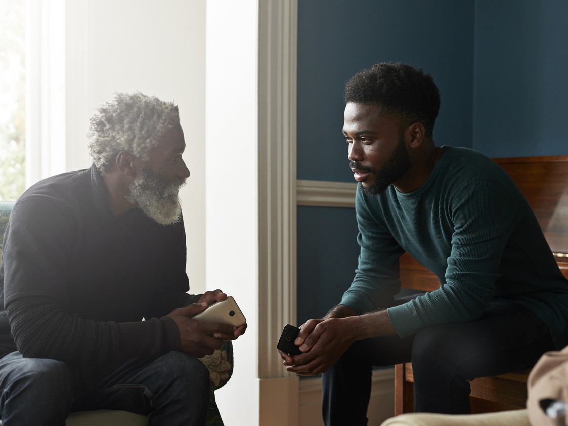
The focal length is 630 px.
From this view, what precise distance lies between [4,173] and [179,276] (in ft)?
4.71

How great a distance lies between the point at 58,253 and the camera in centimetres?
141

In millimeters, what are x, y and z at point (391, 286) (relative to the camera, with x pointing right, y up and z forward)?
(343, -234, 2021)

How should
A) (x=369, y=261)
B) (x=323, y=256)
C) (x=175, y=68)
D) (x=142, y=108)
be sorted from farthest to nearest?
(x=175, y=68)
(x=323, y=256)
(x=369, y=261)
(x=142, y=108)

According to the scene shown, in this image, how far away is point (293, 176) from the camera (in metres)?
2.40

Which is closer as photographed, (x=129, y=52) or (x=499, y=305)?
(x=499, y=305)

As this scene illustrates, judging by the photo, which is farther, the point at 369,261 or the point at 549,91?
the point at 549,91

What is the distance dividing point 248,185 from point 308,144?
31 centimetres

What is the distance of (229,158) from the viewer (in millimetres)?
2488

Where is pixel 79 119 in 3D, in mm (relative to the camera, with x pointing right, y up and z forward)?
(-906, 415, 2777)

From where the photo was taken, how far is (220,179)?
2.54 m

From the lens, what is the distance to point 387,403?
8.67 feet

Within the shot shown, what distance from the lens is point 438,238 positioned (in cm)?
180

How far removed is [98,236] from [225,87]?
113 cm

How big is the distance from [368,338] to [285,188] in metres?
0.78

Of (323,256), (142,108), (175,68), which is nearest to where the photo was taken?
(142,108)

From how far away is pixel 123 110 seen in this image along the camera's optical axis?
1646 mm

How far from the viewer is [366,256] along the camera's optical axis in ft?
6.68

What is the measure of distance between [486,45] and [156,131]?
6.23 ft

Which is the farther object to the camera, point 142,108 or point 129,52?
point 129,52

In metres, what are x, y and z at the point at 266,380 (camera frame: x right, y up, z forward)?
(-0.06, -0.62, 2.34)

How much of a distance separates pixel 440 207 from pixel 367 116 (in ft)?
1.06

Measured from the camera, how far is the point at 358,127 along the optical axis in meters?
1.78
